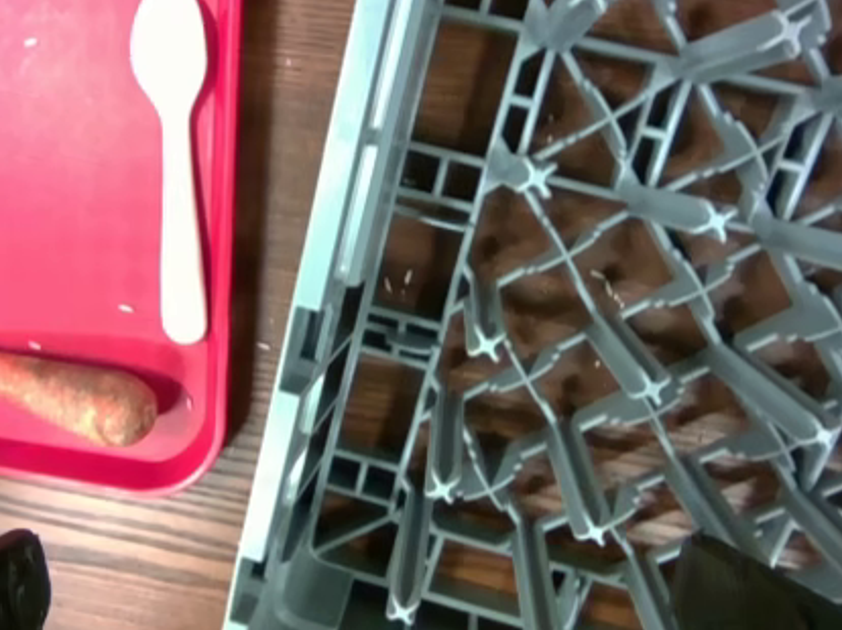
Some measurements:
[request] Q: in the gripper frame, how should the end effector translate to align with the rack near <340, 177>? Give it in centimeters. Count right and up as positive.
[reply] [-0.6, 3.0]
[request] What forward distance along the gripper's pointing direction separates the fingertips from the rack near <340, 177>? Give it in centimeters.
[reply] 12.1
